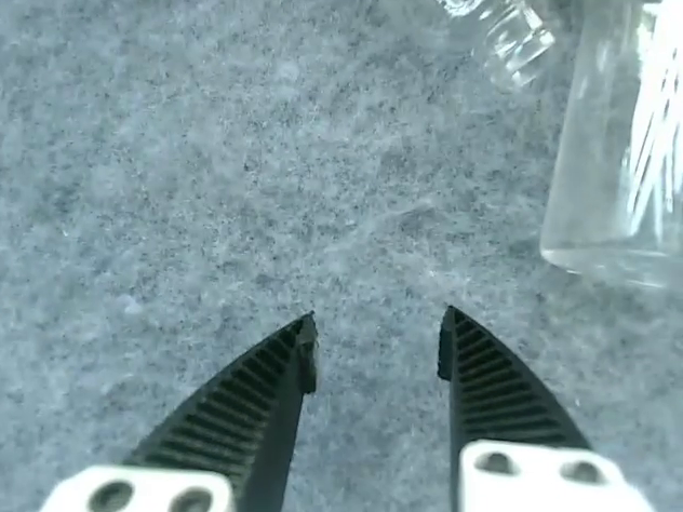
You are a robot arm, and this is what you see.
[request] Distance, the point at column 374, row 488 to the point at column 162, row 334? I need it in meters. Tell me briefly.
[reply] Somewhere around 0.075 m.
[request] i need the depth for the point at column 18, row 306
I need it in meters. Tell me briefly.
[reply] I'd estimate 0.155 m.
[request] What is the distance between the camera and the point at column 236, row 252? I need it in meters. Tell me briefly.
[reply] About 0.145 m from the camera.
[request] What distance is the point at column 230, row 178 from the camera at? I need it in meters. Tell me briefly.
[reply] The point at column 230, row 178 sits about 0.147 m away.
[request] From the camera, how far is the point at column 107, row 440? I need it in meters. Tell me briefly.
[reply] The depth is 0.146 m.
